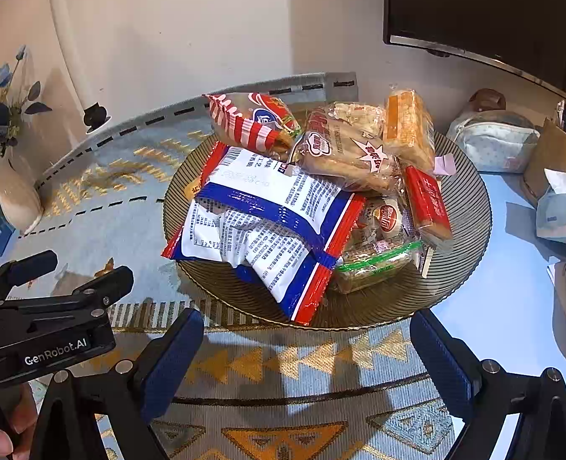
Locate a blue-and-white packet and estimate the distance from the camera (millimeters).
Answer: (x=259, y=230), 143 millimetres
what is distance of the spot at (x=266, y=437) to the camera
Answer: The estimated depth of the spot at (x=266, y=437) from the camera is 135 millimetres.
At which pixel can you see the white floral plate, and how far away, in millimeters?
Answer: This image doesn't seem to have a white floral plate in it.
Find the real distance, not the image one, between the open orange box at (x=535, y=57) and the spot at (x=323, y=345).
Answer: I'd need a view that shows the open orange box, and this one doesn't.
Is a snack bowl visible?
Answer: Yes
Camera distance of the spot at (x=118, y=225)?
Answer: In this image, the depth of the spot at (x=118, y=225) is roughly 280 millimetres.
